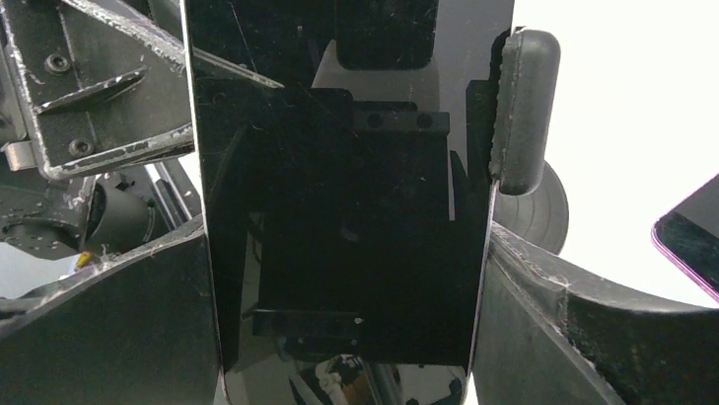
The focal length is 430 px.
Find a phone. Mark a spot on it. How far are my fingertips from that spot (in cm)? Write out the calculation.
Where the fingertips would meet: pixel (347, 218), depth ≈ 14.9 cm
Phone: pixel (344, 132), depth ≈ 8.6 cm
Ahead = object depth - fingertip depth = 8.6 - 14.9 = -6.3 cm
Right of the fingertips ≈ 0.0 cm
Down from the fingertips ≈ -2.5 cm
Distance = √(ahead² + right² + down²) = √((-6.3)² + 0.0² + (-2.5)²) = 6.8 cm
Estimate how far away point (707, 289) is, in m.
0.236
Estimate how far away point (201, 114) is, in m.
0.087
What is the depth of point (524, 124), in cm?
8.3
